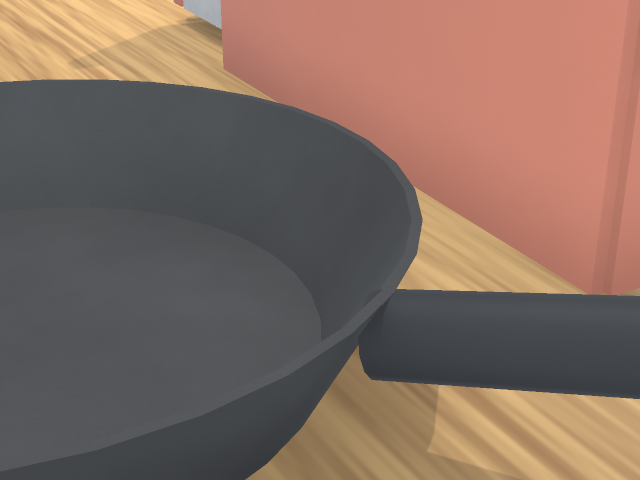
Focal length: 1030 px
Input: Does the spot at (36, 350) or the spot at (255, 202) sit farther from the camera?
Output: The spot at (255, 202) is the more distant one.
Input: What's the depth of the spot at (431, 169) in this frame?
Output: Roughly 39.6 cm.
Input: Distance of the spot at (337, 281) from the lens?
Output: Around 30.7 cm.
Input: How far is the spot at (36, 350) to the spot at (337, 281)?
Output: My estimate is 8.9 cm.
